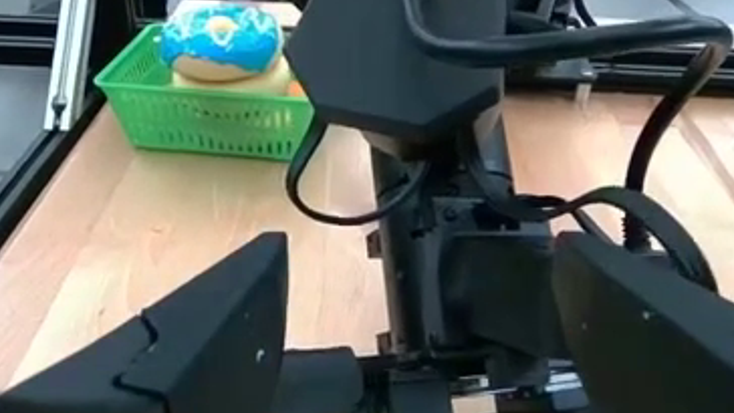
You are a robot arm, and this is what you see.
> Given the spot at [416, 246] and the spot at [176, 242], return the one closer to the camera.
The spot at [416, 246]
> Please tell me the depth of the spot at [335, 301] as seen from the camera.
Around 35.6 cm
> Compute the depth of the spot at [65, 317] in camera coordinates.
Around 33.6 cm
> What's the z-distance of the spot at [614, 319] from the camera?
Around 8.7 cm
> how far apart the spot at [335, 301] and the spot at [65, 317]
Around 13.7 cm
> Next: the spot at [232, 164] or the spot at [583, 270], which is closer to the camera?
The spot at [583, 270]
